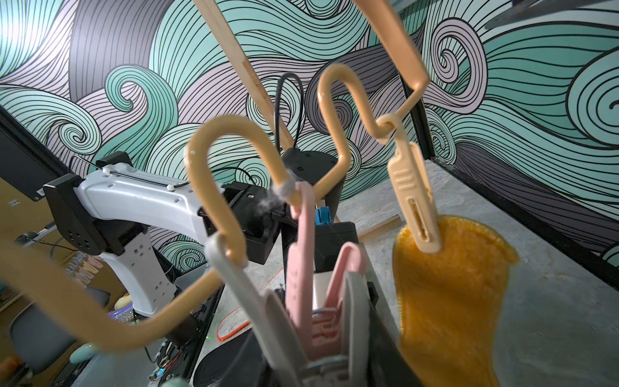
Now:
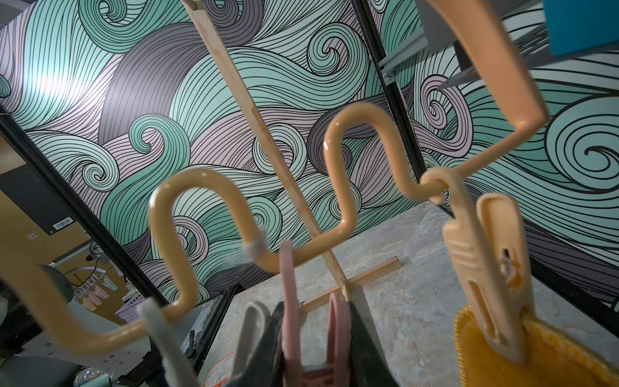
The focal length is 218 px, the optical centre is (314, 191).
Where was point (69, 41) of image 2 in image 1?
out of view
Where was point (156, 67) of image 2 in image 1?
[126, 7]
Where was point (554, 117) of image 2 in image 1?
[583, 67]
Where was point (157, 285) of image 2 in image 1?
[158, 249]
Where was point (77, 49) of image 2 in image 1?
out of view
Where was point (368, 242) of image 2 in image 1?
[368, 202]
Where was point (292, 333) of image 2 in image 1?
on the gripper
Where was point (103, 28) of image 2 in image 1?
out of view
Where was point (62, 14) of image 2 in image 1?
out of view
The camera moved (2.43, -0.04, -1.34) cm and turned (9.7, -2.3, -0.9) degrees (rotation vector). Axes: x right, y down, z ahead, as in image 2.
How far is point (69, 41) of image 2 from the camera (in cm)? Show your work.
In image 1: out of view, so can't triangulate
Depth ≈ 60.6 cm
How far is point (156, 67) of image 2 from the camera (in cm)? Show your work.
In image 1: (126, 7)
Lens distortion: small, but non-square pixels can throw off triangulation
Depth ≈ 62.2 cm
